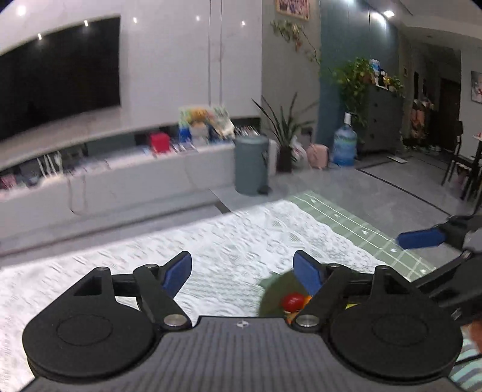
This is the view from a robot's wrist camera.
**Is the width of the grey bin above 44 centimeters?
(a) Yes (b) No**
(b)

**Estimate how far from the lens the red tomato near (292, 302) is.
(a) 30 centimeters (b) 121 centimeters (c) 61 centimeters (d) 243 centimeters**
(a)

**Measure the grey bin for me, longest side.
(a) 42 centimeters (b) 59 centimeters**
(a)

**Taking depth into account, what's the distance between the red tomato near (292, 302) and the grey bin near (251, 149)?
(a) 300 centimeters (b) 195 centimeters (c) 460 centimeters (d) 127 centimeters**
(d)

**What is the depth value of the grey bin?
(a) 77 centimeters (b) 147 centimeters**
(b)

